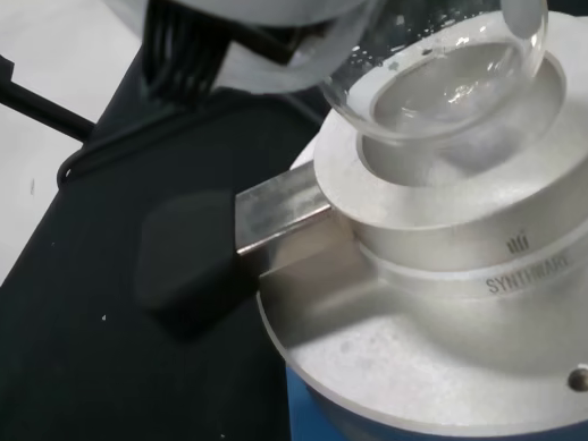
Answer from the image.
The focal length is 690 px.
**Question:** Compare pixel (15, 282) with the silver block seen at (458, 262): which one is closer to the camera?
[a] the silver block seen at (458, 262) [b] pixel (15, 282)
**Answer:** [a] the silver block seen at (458, 262)

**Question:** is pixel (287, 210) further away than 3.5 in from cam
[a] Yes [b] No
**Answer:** [a] Yes

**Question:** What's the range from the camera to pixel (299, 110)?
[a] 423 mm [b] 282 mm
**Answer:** [a] 423 mm

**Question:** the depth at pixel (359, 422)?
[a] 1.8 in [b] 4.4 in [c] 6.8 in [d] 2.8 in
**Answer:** [c] 6.8 in

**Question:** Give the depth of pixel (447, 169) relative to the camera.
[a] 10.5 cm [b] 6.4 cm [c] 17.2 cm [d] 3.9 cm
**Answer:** [c] 17.2 cm

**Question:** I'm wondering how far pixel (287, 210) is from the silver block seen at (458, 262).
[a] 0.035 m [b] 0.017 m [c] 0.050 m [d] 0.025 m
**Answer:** [c] 0.050 m

